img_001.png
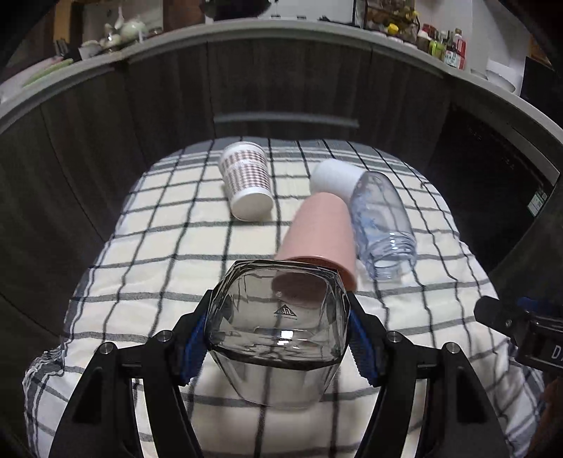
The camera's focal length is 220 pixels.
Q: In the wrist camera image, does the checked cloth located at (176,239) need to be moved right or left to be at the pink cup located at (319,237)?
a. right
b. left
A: a
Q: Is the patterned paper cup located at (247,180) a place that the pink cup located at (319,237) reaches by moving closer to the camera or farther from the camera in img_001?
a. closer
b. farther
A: b
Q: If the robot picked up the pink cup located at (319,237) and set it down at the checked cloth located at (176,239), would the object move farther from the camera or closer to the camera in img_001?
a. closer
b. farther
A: b
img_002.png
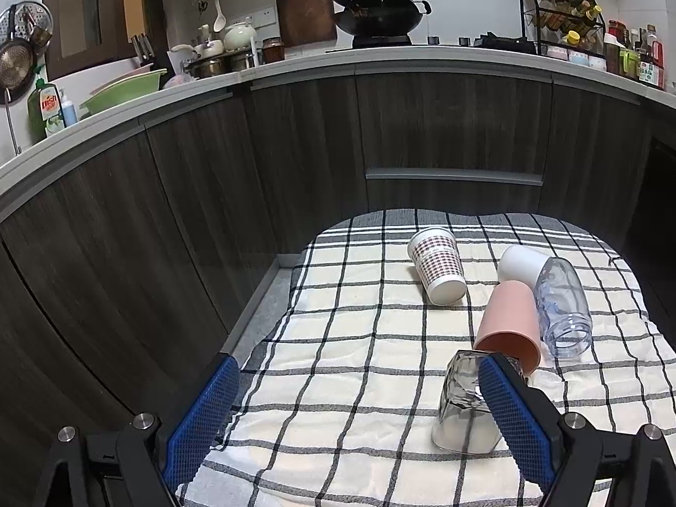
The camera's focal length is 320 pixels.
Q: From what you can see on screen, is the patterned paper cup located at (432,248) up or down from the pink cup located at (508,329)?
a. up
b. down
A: a
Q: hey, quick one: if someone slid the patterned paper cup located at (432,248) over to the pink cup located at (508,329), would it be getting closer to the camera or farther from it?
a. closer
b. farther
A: a
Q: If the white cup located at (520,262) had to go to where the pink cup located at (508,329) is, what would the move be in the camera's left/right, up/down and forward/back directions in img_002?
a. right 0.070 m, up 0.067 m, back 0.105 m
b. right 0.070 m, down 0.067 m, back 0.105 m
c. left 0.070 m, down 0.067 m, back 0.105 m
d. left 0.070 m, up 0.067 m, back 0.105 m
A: c
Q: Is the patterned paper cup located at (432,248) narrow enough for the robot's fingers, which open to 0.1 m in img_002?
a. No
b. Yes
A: b
